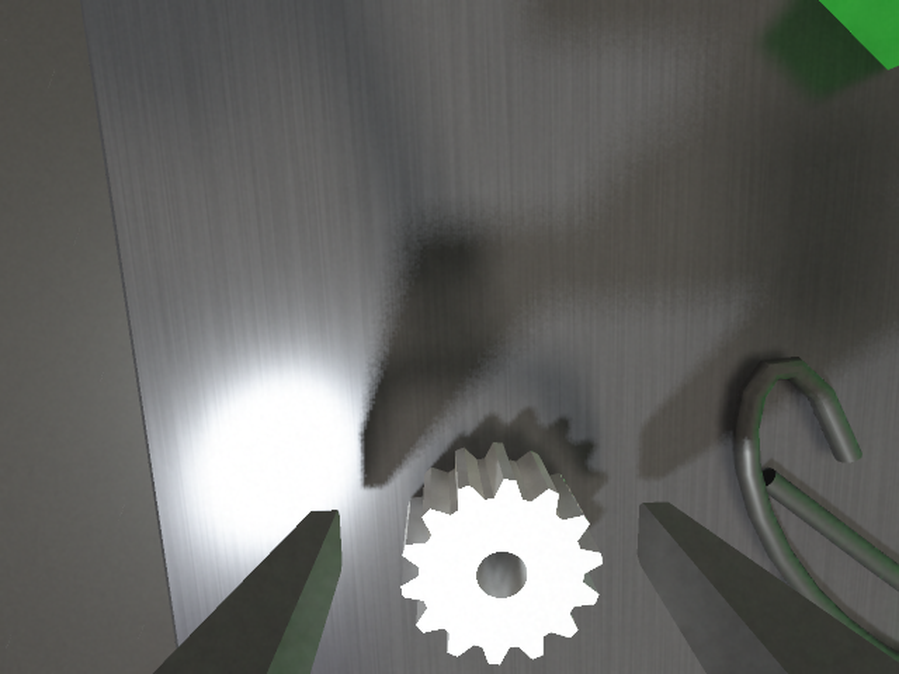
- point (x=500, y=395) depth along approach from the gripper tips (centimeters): 2
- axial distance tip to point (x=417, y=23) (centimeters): 2
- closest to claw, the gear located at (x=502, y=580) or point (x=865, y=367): gear located at (x=502, y=580)
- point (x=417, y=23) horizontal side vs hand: left
